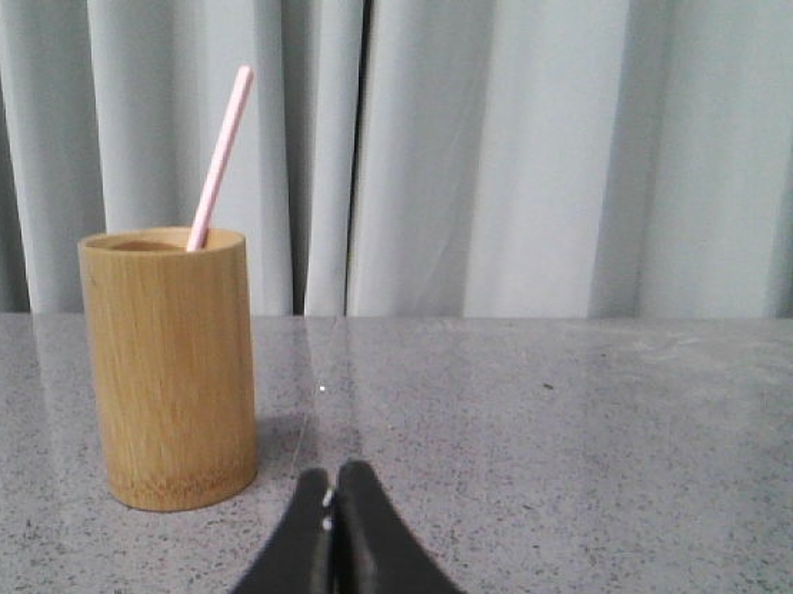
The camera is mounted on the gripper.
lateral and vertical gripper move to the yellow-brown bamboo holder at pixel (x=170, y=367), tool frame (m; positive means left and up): (0.079, -0.062)
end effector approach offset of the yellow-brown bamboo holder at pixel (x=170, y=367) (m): 0.201
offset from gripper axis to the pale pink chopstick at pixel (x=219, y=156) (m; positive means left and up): (0.067, 0.022)
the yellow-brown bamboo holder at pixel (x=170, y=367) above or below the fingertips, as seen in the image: above
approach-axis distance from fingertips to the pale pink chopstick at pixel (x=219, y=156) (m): 0.297
